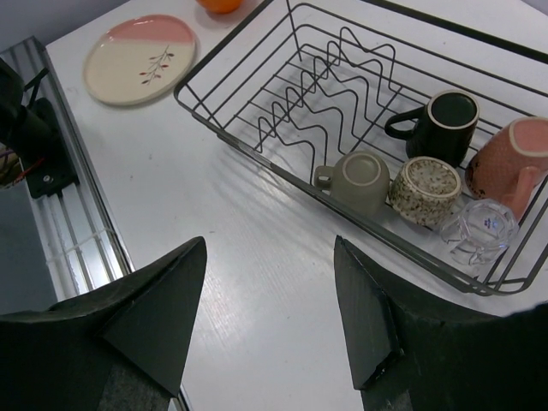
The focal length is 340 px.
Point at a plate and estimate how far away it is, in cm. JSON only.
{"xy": [138, 60], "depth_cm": 59.8}
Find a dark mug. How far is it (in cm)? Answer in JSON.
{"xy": [442, 133], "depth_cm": 34.4}
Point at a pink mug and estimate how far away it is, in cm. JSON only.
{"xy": [505, 171], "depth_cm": 32.7}
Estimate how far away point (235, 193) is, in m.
0.458
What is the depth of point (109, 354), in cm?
6.8
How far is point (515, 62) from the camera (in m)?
0.474
